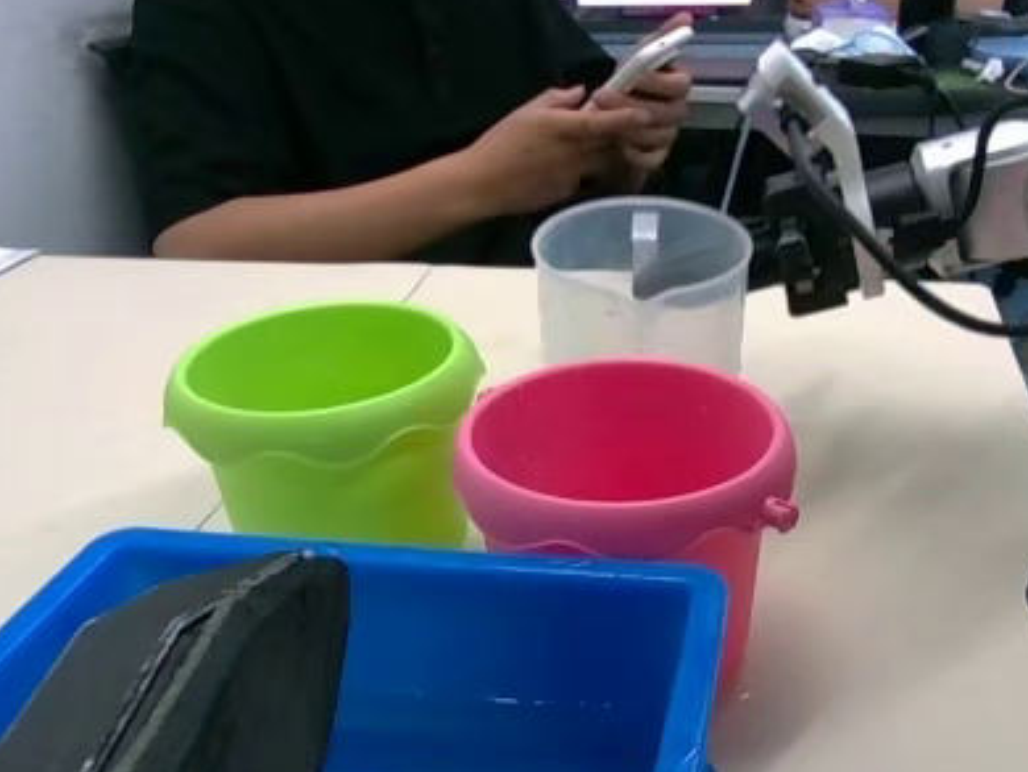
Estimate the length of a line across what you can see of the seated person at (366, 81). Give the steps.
Physical span ≈ 47.7 cm
Edge pixels: (125, 78), (689, 86)
Span in the image = √((689 − 125)² + (86 − 78)²) = 564 px
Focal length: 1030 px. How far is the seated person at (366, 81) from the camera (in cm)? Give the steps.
Distance from the camera = focal length × physical span / span in the image = 1030 × 47.7 / 564 = 87.1 cm
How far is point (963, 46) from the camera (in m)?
1.197
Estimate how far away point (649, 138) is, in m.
0.887
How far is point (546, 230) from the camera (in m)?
0.451
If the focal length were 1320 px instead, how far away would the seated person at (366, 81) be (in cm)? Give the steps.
Distance from the camera = focal length × physical span / span in the image = 1320 × 47.7 / 564 = 111.6 cm
